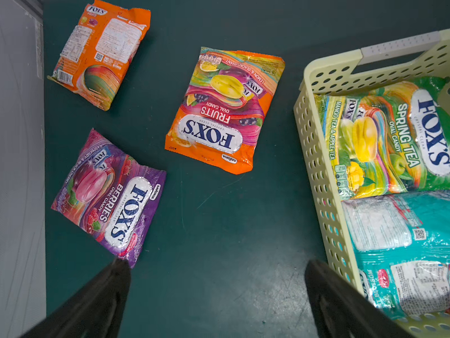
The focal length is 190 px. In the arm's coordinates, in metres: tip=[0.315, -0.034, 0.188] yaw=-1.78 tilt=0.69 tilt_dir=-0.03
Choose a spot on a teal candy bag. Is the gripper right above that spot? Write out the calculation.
Teal candy bag: pixel (422, 254)
Spot straight below the gripper: (236, 229)
Offset right in the image ~ 0.198 m
Offset up in the image ~ -0.018 m
Image right, in the arm's axes = (cos(yaw), sin(yaw)) = (cos(-1.78), sin(-1.78)) = (-0.208, -0.978)
Image up, in the arm's axes = (-sin(yaw), cos(yaw)) = (0.978, -0.208)
Move = offset right * image right + offset up * image up = 0.198 * (-0.208, -0.978) + (-0.018) * (0.978, -0.208) = (-0.059, -0.190) m
New position = tip + move = (0.315, -0.034) + (-0.059, -0.190) = (0.256, -0.224) m
Length of the move = sqrt((-0.059)**2 + (-0.190)**2) = 0.199 m
Lined up (within 0.02 m)? 0.199 >= 0.02, so no
